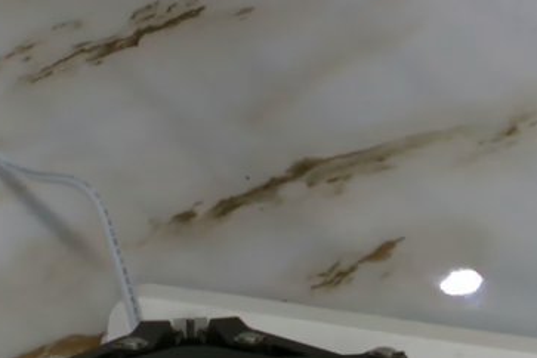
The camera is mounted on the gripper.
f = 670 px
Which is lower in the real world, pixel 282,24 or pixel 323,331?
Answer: pixel 282,24
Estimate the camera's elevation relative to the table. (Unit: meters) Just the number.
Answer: 0.299
